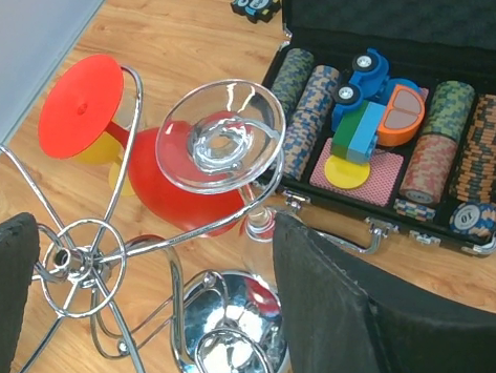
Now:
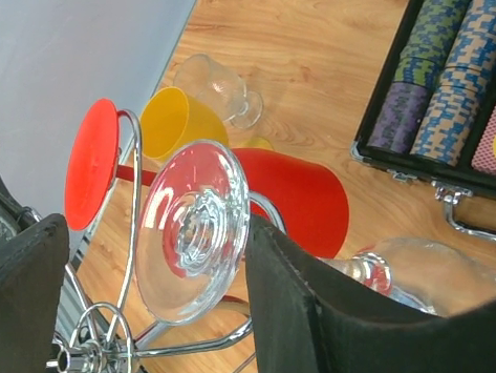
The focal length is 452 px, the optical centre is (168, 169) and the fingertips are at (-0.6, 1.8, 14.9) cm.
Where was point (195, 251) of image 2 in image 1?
[216, 155]
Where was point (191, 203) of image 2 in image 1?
[215, 121]
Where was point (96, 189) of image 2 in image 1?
[84, 131]
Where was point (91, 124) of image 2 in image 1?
[81, 71]
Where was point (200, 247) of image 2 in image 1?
[221, 153]
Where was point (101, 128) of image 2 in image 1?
[95, 76]
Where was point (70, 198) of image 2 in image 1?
[46, 138]
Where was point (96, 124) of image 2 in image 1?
[89, 72]
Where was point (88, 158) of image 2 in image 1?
[74, 100]
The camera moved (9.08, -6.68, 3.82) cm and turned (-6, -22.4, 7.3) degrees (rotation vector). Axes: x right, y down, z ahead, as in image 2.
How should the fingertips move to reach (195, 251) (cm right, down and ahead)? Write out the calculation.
Match in image 1: (216, 155)
Lens distortion: small
With the camera's turn undone = (216, 155) rotated by (6, 22.4, -7.3) degrees = (408, 82)
Parallax in x = 408 − 195 = 213 px
Pixels from centre = 408 − 168 = 240 px
Depth = (focal length × move right − pixels from centre × move ahead) ÷ parallax = (452 × 9.08 − 240 × 3.82) ÷ 213 = (4104.16 − 916.8) ÷ 213 = 3187.36 ÷ 213 = 15.0 cm
Right of the camera = (x − centre x) × depth ÷ focal length = (195 − 168) × 15.0 ÷ 452 = 0.9 cm
Down from the camera = (y − centre y) × depth ÷ focal length = (251 − 169) × 15.0 ÷ 452 = 2.7 cm
From the fingertips = (right, down, depth) − fingertips = (0.9, 2.7, 15.0) − (-0.6, 1.8, 14.9) = (1.5, 0.9, 0.1) cm
Would the fingertips close on that exact spot? yes
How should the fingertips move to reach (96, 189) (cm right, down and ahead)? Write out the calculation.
Match in image 1: (84, 131)
Lens distortion: small
With the camera's turn undone = (84, 131) rotated by (6, 22.4, -7.3) degrees = (255, 82)
Parallax in x = 255 − 96 = 159 px
Pixels from centre = 255 − 168 = 87 px
Depth = (focal length × move right − pixels from centre × move ahead) ÷ parallax = (452 × 9.08 − 87 × 3.82) ÷ 159 = (4104.16 − 332.34) ÷ 159 = 3771.82 ÷ 159 = 23.7 cm
Right of the camera = (x − centre x) × depth ÷ focal length = (96 − 168) × 23.7 ÷ 452 = -3.8 cm
Down from the camera = (y − centre y) × depth ÷ focal length = (189 − 169) × 23.7 ÷ 452 = 1.0 cm
From the fingertips = (right, down, depth) − fingertips = (-3.8, 1.0, 23.7) − (-0.6, 1.8, 14.9) = (-3.2, -0.8, 8.8) cm
Would the fingertips close on that exact spot? no
